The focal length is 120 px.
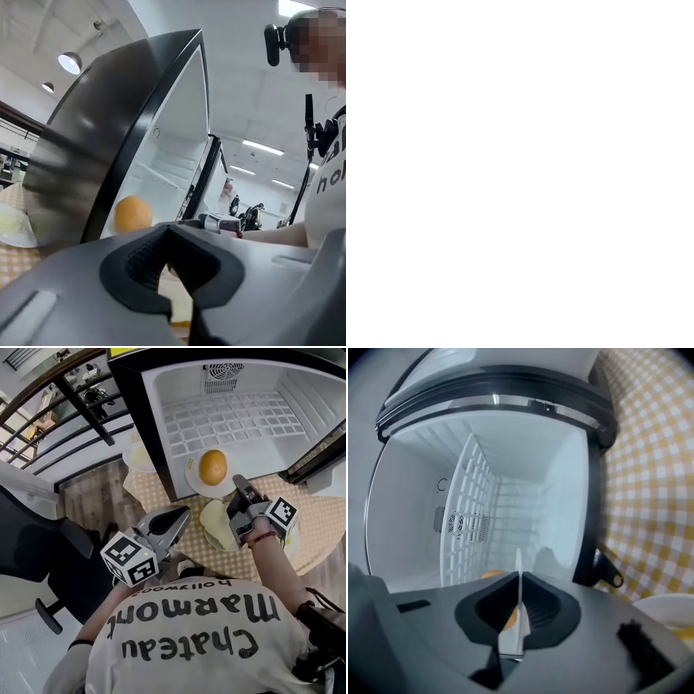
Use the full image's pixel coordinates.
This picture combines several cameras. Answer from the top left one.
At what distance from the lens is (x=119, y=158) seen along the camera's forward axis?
100mm

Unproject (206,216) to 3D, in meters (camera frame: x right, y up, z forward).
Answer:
(0.074, -0.096, 0.249)

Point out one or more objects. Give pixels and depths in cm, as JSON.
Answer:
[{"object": "orange", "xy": [132, 213], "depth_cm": 19.0}]

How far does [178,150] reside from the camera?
0.504 metres

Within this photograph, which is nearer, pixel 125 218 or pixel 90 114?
pixel 90 114

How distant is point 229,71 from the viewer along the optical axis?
6.645 feet

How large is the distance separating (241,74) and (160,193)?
313.3 cm

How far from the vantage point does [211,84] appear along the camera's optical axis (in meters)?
2.546

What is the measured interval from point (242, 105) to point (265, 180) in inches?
170.89

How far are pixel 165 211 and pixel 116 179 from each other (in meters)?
0.383

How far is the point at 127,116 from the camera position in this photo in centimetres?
10.5

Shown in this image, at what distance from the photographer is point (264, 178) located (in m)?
5.228

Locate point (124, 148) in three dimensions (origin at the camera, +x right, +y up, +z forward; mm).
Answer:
(-44, 22, 102)

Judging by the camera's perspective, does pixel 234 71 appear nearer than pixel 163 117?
No

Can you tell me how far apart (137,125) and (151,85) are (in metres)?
0.050

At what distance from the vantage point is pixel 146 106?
10.7 centimetres

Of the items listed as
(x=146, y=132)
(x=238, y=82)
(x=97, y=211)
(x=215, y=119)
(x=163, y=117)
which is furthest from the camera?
(x=215, y=119)

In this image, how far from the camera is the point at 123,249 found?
0.212ft
